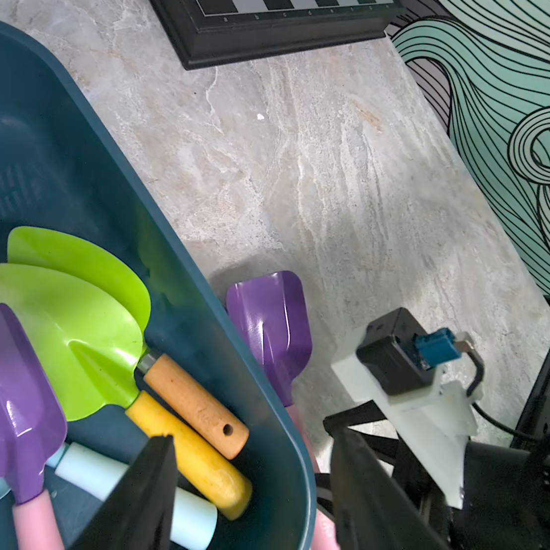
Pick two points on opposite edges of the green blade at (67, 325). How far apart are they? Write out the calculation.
Real size ≈ 10.4 cm
Opposite edges: (22, 265), (128, 406)
Size in the image = √((128 − 22)² + (406 − 265)²) = 176 px
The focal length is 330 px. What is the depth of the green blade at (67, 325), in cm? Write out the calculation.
Depth = focal length × real size ÷ size in the image = 330 × 10.4 ÷ 176 = 19.5 cm
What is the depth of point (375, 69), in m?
0.476
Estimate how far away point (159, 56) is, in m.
0.315
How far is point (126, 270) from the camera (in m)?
0.241
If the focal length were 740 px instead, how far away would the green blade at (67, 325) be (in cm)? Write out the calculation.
Depth = focal length × real size ÷ size in the image = 740 × 10.4 ÷ 176 = 43.7 cm
